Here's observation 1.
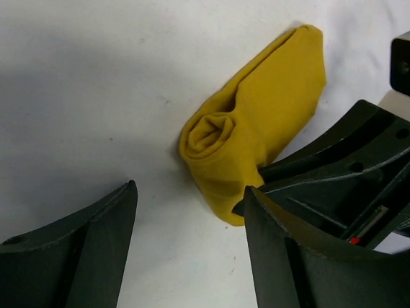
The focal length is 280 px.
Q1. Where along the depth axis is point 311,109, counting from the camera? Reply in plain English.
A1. I'd estimate 0.245 metres.

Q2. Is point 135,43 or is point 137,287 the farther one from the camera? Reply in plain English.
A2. point 137,287

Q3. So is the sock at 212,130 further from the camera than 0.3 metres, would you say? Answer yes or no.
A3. No

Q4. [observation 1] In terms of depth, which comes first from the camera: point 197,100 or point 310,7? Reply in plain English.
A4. Point 197,100, I think.

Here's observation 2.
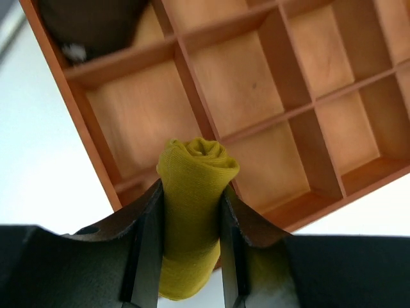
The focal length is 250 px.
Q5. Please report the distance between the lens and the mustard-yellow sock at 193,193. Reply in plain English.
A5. About 0.116 metres from the camera.

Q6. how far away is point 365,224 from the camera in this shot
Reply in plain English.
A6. It's roughly 0.266 metres from the lens.

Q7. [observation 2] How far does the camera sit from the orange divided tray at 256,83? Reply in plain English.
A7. Approximately 0.237 metres.

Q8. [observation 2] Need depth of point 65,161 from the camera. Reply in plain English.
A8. Roughly 0.213 metres from the viewpoint.

